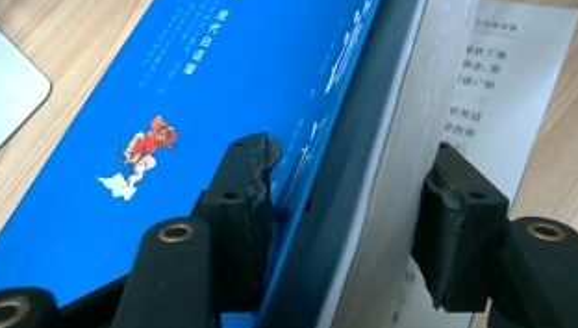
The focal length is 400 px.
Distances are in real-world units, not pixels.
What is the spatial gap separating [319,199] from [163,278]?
0.116ft

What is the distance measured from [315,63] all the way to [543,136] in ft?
0.278

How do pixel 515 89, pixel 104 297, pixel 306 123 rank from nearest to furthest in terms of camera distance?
1. pixel 104 297
2. pixel 306 123
3. pixel 515 89

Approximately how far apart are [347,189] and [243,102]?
7.2cm

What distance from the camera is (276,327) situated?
2.90 inches

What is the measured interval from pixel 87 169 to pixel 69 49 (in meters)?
0.126

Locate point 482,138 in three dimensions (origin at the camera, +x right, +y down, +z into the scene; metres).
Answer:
(0.072, -0.010, 0.145)

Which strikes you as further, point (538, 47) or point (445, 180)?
point (538, 47)

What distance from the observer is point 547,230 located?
2.71 inches

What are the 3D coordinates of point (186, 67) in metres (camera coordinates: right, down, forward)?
(-0.040, -0.038, 0.161)

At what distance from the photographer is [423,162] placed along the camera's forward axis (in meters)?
0.088

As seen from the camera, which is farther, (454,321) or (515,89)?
(515,89)

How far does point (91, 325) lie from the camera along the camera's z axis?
0.224ft

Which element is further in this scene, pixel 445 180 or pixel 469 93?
pixel 469 93

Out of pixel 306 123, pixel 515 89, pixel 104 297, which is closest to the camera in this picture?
pixel 104 297

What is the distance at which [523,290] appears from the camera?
6.0 centimetres

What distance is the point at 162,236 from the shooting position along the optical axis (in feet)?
0.241

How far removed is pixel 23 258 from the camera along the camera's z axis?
14.5 centimetres

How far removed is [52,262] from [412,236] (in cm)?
12.0

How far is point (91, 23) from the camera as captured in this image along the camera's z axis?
24.8 centimetres

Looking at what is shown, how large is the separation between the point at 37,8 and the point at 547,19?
295 mm

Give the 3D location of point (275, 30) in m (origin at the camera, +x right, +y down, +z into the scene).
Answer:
(-0.005, -0.049, 0.152)

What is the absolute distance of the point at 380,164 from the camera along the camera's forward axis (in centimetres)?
7.6
